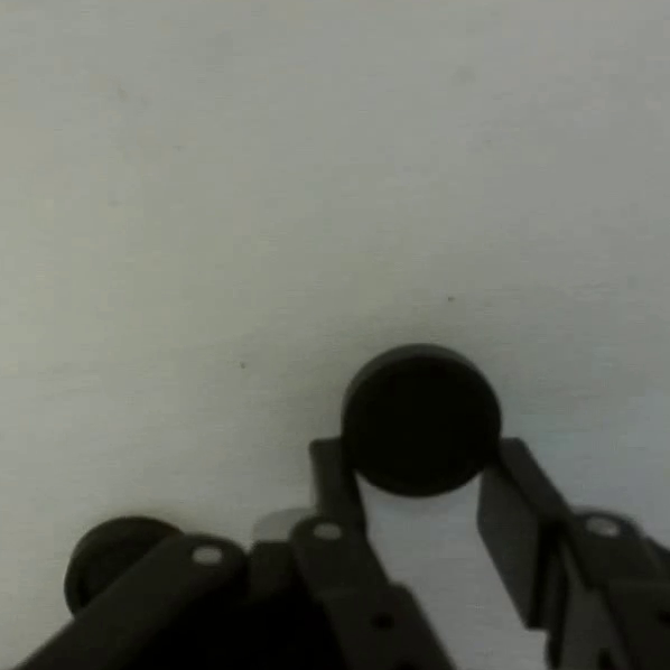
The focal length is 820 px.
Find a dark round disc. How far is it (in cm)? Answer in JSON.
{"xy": [420, 402], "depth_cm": 16.6}
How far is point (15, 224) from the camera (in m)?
0.16
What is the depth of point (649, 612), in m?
0.10
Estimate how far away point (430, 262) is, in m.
0.17
